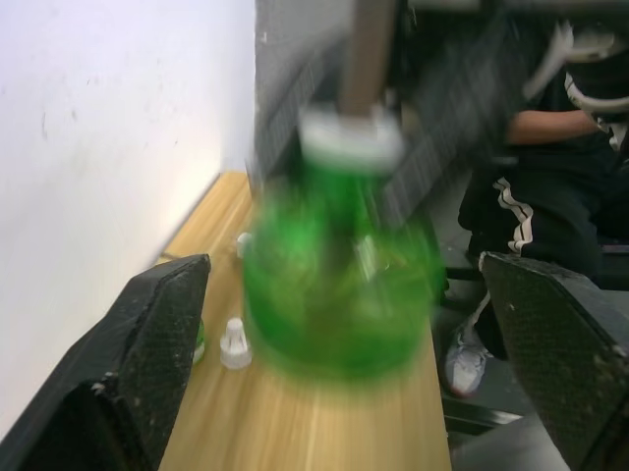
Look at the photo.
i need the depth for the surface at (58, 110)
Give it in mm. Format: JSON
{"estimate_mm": 274}
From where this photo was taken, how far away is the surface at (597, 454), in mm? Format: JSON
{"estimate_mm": 65}
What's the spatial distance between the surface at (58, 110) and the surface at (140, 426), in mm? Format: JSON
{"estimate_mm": 286}
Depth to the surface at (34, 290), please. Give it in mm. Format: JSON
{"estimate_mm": 271}
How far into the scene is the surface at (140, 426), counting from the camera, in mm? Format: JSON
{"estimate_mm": 63}
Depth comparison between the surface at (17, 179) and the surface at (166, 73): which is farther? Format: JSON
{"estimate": "surface at (166, 73)"}
